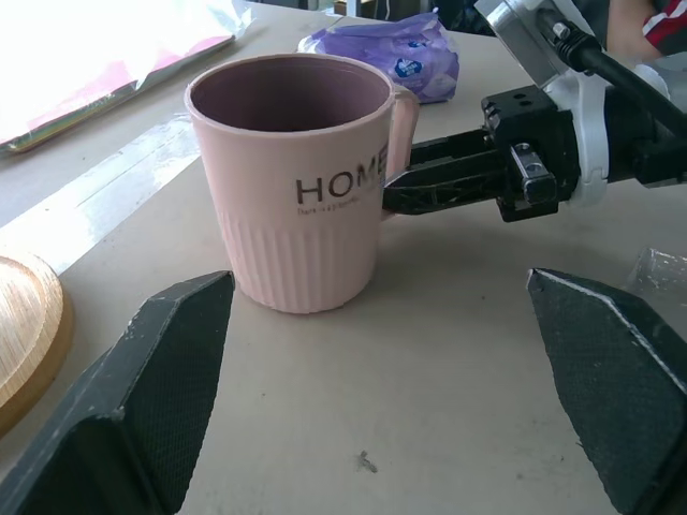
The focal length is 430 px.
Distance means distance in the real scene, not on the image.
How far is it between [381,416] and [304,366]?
1.50 inches

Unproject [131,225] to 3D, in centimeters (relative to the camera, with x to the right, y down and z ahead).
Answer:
(-12.8, -2.1, 25.1)

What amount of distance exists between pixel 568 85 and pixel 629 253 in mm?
120

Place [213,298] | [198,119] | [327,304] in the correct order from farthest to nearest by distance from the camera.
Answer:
[327,304] > [198,119] > [213,298]

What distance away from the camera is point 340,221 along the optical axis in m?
0.172

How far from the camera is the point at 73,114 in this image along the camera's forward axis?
33.9 centimetres

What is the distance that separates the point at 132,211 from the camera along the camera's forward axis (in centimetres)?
26.2

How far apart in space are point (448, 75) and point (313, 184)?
0.274 metres

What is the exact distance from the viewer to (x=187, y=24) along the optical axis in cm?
43.5

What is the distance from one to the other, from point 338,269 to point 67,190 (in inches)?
8.20

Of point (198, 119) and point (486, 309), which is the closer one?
point (198, 119)

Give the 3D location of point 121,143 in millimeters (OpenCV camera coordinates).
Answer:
(-175, -93, 328)

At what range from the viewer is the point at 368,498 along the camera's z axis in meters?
0.145

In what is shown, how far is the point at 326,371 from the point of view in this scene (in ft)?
0.588

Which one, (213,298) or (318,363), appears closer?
(213,298)

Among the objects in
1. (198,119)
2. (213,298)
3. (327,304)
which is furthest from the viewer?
(327,304)

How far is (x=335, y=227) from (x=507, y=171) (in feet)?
0.295

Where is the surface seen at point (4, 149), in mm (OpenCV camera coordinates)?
(-246, -81, 301)

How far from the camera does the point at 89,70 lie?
358 millimetres

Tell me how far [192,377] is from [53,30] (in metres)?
0.438

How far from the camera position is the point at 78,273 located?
0.729 ft

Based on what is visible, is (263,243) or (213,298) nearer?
(213,298)

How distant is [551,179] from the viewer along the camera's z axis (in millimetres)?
171
